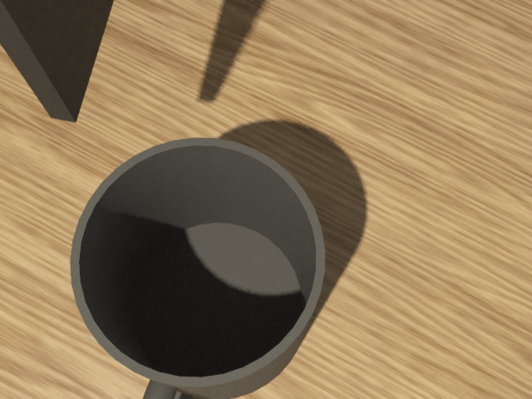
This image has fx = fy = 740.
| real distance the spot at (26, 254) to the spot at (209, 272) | 88 mm |
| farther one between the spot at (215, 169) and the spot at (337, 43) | The spot at (337, 43) |
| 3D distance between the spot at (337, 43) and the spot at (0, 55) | 176 mm |
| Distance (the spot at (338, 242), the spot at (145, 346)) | 102 mm |
